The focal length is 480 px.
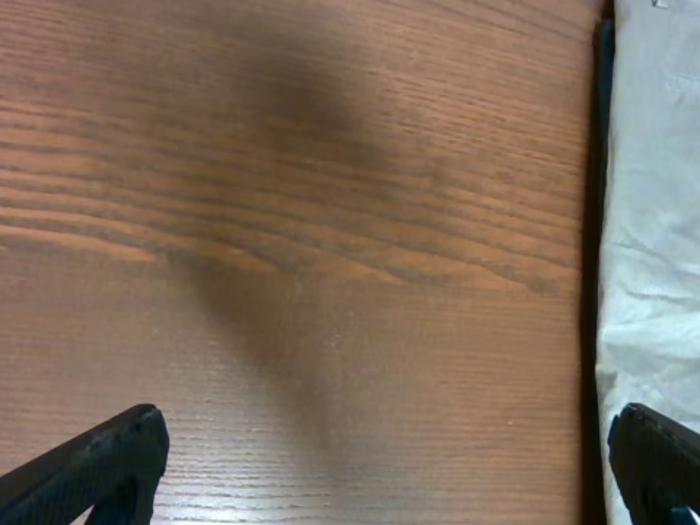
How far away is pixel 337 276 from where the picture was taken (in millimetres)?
284

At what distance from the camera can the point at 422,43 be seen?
0.324 m

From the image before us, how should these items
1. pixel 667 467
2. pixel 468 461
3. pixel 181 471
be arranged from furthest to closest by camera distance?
pixel 468 461 → pixel 181 471 → pixel 667 467

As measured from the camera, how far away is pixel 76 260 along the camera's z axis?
0.856 ft

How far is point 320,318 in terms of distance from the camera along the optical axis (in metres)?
0.277

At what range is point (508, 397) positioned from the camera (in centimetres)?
28.8

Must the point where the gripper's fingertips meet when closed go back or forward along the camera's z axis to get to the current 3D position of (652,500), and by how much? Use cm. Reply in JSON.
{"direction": "back", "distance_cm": 1.7}

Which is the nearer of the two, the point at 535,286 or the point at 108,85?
the point at 108,85

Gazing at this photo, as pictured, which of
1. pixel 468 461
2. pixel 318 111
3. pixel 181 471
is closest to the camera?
pixel 181 471

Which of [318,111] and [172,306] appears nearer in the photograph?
[172,306]

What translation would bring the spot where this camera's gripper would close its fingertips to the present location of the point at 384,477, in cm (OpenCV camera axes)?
(1.2, 8.8, 17.2)

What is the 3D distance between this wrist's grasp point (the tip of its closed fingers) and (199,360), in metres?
0.190

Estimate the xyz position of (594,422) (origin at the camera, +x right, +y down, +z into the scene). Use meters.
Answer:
(0.160, 0.105, 0.296)

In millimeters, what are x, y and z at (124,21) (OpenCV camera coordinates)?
(-132, -142, 289)

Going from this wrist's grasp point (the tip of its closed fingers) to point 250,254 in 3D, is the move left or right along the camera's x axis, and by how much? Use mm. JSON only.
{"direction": "left", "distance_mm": 64}

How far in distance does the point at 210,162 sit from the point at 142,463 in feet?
0.716

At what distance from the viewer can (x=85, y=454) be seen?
7.6cm

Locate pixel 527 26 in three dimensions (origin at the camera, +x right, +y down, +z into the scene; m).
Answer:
(0.133, -0.177, 0.343)

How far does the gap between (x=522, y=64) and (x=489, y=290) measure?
0.172 m

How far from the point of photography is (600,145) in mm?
338

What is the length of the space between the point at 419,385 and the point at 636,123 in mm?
262

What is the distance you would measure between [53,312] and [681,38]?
49.3 centimetres

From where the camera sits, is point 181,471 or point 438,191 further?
point 438,191

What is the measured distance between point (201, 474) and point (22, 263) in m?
0.143

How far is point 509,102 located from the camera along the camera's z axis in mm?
328

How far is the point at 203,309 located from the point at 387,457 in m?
0.132

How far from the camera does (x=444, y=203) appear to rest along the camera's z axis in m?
0.304
